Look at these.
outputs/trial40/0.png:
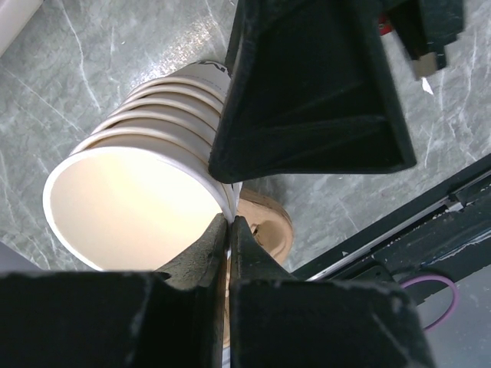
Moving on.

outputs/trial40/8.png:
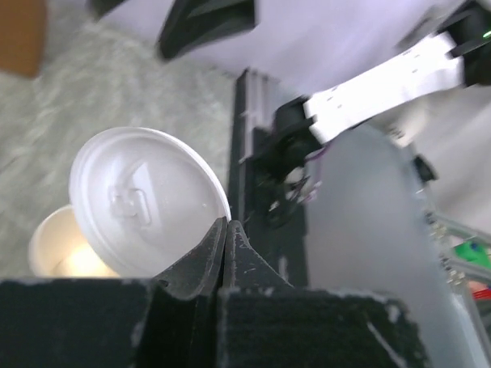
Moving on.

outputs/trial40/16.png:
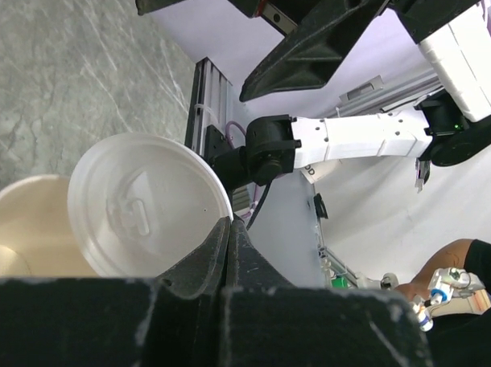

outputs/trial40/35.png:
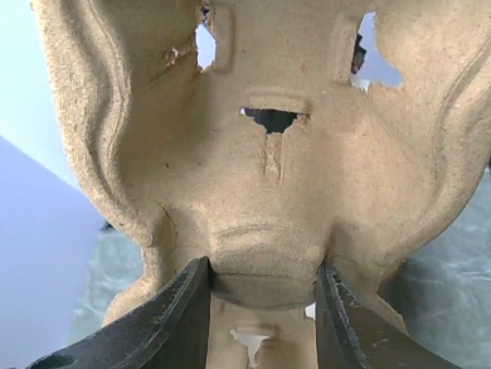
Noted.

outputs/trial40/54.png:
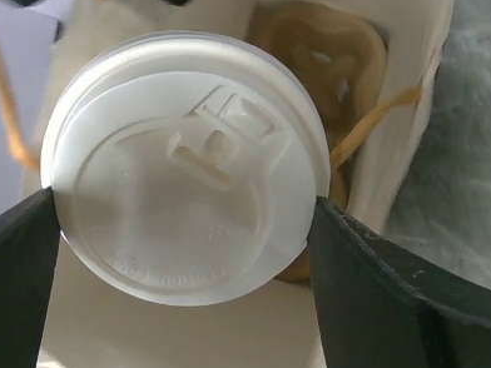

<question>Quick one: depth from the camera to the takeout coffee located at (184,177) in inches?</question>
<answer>5.4 inches</answer>
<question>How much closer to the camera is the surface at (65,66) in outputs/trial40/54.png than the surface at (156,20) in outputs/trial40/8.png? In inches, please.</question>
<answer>17.8 inches</answer>
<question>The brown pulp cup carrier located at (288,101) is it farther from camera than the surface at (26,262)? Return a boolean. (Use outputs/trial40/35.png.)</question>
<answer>false</answer>
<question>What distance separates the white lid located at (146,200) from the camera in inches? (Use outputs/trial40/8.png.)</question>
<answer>7.0 inches</answer>
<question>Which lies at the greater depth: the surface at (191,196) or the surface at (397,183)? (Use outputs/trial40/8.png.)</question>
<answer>the surface at (397,183)</answer>
